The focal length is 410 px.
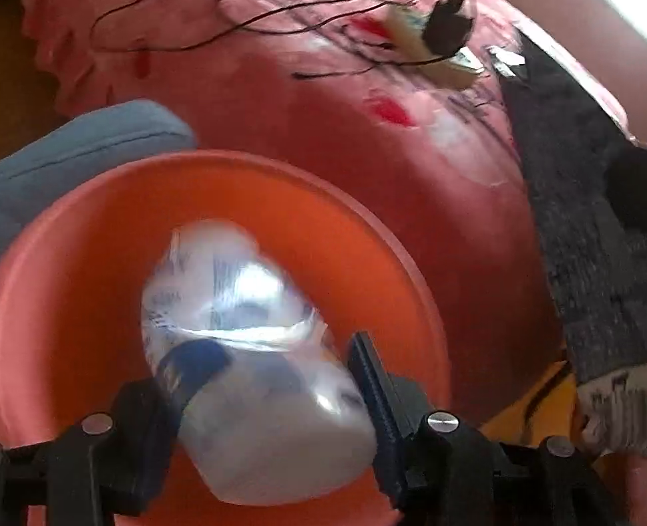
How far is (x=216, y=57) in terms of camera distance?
1.173ft

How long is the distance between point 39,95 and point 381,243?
3.306 feet

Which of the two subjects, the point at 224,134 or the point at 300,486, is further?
the point at 224,134

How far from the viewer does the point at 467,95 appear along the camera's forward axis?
1.614 feet

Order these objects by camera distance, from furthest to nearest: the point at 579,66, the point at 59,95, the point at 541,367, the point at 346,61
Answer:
the point at 579,66, the point at 59,95, the point at 346,61, the point at 541,367

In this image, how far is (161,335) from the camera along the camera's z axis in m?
0.10

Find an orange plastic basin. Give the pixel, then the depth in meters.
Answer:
(64, 313), 0.166 meters

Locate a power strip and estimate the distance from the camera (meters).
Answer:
[438, 39], 0.455 meters

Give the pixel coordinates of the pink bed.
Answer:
(278, 86)

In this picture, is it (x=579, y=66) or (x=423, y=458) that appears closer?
(x=423, y=458)

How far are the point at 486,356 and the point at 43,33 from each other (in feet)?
2.93

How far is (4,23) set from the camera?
0.86 metres

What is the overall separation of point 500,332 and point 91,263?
0.28 m

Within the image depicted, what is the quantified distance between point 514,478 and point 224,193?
19.5 cm

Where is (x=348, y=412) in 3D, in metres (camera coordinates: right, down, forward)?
(0.006, 0.034, 0.090)

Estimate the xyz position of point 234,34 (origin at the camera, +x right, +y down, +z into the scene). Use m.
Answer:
(-0.086, -0.232, 0.363)

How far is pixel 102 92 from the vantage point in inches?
19.45

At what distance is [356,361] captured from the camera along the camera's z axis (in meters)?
0.11

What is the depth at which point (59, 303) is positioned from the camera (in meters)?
0.16

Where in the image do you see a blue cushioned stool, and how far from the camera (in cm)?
[11,206], 18.5 cm

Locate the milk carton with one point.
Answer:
(631, 340)

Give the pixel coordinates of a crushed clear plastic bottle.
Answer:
(238, 333)

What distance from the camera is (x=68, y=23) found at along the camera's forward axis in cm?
50.1
